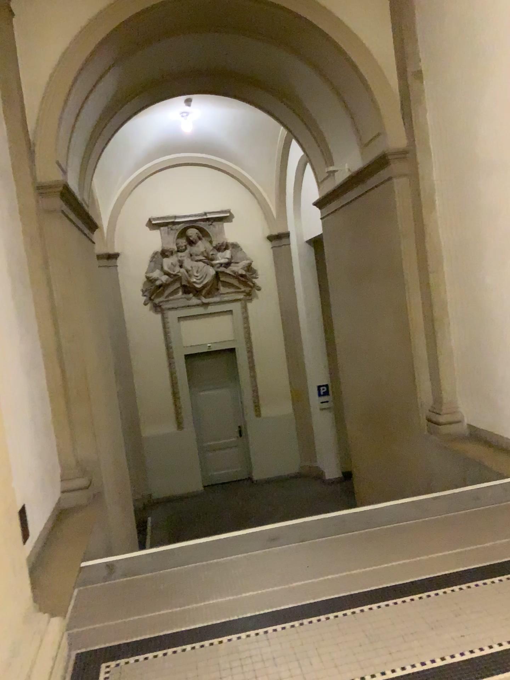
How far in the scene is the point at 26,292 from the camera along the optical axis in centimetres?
401

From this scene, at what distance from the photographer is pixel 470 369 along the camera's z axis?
4.85m

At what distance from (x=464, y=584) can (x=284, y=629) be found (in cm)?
87

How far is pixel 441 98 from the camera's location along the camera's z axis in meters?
4.53

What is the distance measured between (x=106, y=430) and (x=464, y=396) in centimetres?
318

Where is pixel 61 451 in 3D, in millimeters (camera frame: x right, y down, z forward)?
(-1536, 949, 4500)

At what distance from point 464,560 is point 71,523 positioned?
273cm

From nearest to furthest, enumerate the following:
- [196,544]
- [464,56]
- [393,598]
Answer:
[393,598] < [196,544] < [464,56]

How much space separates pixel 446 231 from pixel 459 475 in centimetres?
205

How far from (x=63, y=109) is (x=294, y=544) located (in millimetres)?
3854

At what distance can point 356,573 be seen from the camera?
281cm

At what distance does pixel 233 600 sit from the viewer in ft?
8.87

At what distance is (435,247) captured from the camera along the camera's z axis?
4891 mm

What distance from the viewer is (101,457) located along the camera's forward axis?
15.9 ft

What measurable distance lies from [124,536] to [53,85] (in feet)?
12.3

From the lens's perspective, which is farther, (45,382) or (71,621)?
(45,382)

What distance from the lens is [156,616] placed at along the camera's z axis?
2660 millimetres

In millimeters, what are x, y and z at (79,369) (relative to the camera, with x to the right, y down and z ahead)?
(-1472, 310, 4770)

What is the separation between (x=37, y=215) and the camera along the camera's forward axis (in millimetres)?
4434

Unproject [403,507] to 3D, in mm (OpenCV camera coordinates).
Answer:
(940, 1096, 3539)

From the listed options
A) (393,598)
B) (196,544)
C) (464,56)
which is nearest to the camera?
(393,598)

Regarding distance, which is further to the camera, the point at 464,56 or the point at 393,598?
the point at 464,56
